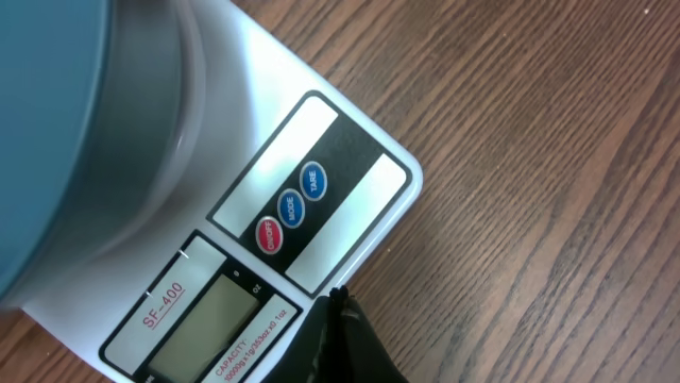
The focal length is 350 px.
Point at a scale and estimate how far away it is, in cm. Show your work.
Pixel: (181, 309)
Edges: (82, 357), (317, 73)
Span in pixels = √((317 - 82)² + (357 - 73)²) = 369 px
Real span ≈ 15.1 cm
Distance from the camera = focal length × real span / span in pixels = 350 × 15.1 / 369 = 14.3 cm
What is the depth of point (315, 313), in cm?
8.1
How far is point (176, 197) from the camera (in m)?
0.14
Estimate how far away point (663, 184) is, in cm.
15.5
